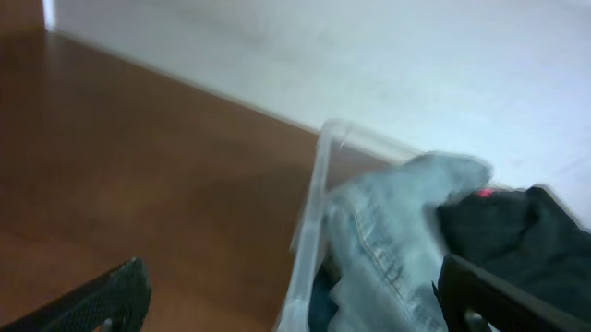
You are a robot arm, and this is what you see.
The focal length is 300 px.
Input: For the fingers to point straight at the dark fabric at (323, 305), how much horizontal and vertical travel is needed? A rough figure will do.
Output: 20 millimeters right and 109 millimeters down should do it.
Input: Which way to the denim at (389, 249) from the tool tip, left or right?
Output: Right, I think.
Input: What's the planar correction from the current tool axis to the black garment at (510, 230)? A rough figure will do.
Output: In gripper coordinates, pointing the fingers straight at the black garment at (510, 230) calls for a shift of 179 millimeters right and 85 millimeters down.
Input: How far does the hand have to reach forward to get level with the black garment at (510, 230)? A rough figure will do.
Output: Estimated 130 millimeters.
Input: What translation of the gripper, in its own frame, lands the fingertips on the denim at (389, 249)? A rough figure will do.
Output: The hand-frame displacement from the fingertips to the denim at (389, 249) is 60 millimeters right, 61 millimeters down and 80 millimeters forward.
